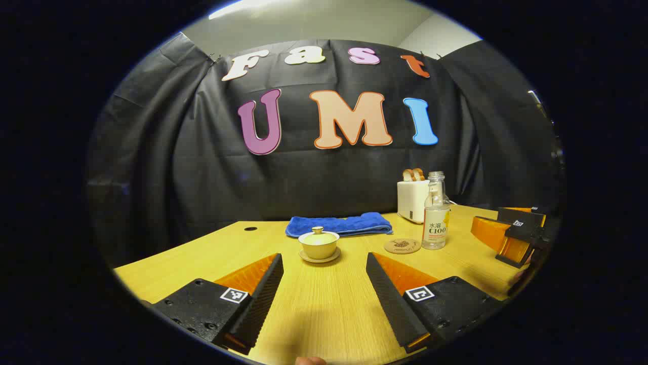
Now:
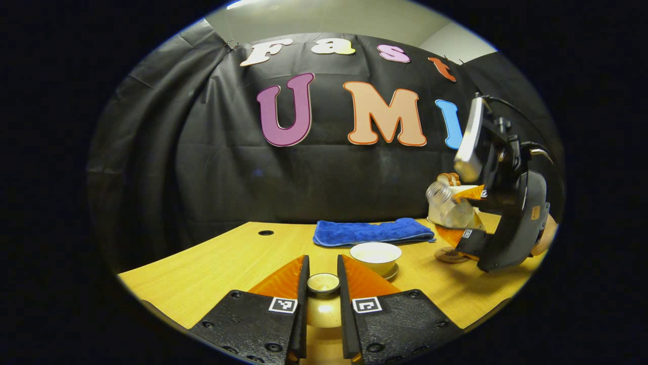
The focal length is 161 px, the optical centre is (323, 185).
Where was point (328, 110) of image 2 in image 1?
[298, 120]
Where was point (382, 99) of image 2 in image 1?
[346, 105]
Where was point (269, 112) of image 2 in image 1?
[248, 124]
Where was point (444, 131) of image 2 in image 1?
[412, 128]
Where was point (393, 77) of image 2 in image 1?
[360, 80]
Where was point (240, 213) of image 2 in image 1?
[231, 214]
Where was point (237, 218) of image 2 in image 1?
[229, 219]
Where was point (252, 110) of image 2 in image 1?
[235, 122]
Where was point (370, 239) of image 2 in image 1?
[328, 230]
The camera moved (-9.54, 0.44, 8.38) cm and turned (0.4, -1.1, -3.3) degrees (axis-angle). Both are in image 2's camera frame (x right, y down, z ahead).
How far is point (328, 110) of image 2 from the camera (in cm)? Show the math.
In image 1: (298, 120)
Lens distortion: too large to triangulate
Estimated depth ≈ 54.7 cm
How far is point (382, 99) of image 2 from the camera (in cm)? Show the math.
In image 1: (346, 105)
Lens distortion: too large to triangulate
Estimated depth ≈ 51.9 cm
